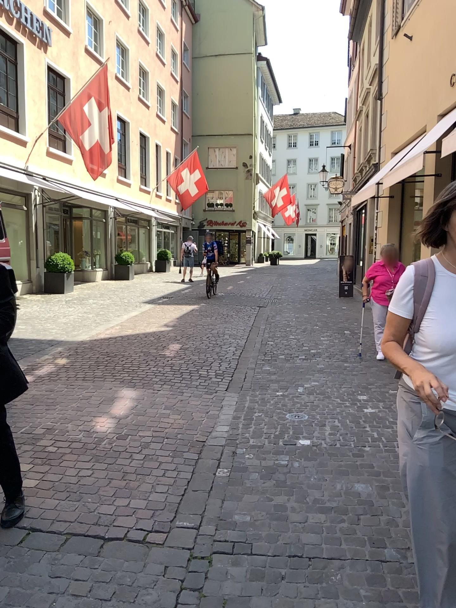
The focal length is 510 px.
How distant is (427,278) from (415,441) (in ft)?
1.89

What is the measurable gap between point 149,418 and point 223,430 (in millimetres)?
674

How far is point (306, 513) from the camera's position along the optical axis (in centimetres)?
288

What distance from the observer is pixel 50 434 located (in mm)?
3896

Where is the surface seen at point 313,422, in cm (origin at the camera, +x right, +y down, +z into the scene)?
(72, 102, 430)

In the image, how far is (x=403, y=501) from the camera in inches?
116

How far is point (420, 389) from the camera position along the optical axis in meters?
1.65

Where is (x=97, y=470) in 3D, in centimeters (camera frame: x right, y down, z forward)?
(-87, 111, 336)

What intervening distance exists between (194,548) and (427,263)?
1.81 metres

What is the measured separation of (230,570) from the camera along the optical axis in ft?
7.89

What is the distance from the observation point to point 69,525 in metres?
2.72

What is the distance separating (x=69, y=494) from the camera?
3.04m

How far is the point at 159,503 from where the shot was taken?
2.98m

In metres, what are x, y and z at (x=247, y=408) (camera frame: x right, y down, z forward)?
(0.17, 0.98, 4.70)

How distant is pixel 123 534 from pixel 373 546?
4.21ft

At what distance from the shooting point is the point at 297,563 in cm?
244
